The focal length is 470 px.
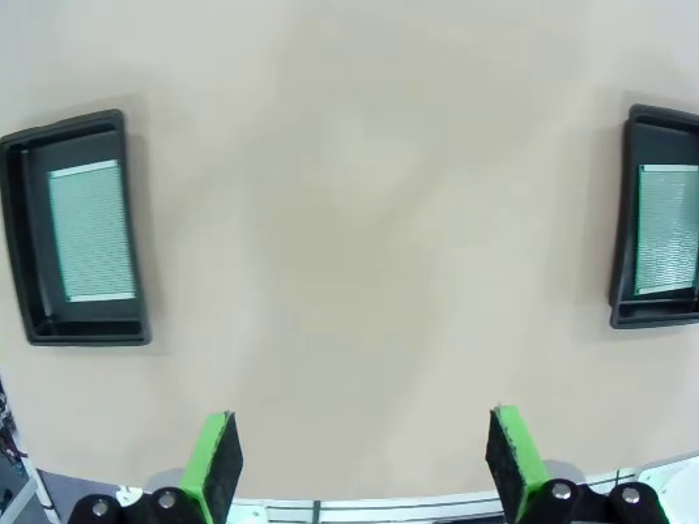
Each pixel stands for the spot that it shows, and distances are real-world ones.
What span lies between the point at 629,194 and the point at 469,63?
16.7 cm

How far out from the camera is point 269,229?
0.37 metres

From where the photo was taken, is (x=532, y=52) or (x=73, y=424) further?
(x=73, y=424)

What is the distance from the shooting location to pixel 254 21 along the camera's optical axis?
32.9 cm

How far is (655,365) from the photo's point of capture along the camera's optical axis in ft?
1.31

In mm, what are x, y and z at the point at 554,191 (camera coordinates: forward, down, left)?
(360, -59, -169)

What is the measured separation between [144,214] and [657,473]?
2.630 ft

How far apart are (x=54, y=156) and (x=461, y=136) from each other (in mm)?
347

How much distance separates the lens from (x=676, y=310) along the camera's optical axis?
0.36m

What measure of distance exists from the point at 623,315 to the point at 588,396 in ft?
0.32

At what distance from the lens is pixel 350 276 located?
37.8 cm

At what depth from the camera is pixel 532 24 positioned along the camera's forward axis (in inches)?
12.87

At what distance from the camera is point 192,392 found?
405mm

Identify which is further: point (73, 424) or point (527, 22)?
point (73, 424)

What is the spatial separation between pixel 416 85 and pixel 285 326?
0.22 metres

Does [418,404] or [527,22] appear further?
[418,404]

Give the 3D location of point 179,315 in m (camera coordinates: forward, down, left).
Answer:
(0.387, 0.046, 0.147)

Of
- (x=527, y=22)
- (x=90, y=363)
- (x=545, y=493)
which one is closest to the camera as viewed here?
(x=545, y=493)

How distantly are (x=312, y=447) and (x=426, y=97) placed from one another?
0.32 m

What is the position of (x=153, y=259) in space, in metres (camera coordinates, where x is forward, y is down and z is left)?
(0.375, -0.003, 0.166)

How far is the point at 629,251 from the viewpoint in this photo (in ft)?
1.21

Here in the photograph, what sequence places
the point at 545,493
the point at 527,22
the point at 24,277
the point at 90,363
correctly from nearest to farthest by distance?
the point at 545,493, the point at 527,22, the point at 24,277, the point at 90,363

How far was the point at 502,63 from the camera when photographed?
0.34 m
